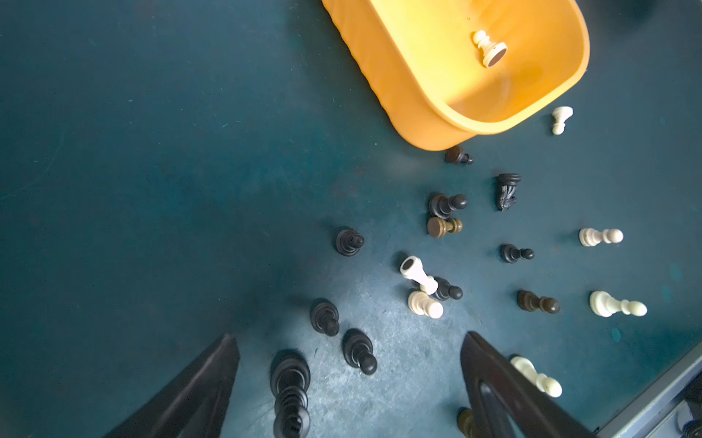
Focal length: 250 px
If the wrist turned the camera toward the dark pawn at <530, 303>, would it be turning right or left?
right

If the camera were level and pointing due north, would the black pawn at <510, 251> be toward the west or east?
east

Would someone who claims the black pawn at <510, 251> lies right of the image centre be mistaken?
no

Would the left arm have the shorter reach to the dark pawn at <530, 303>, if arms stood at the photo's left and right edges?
no

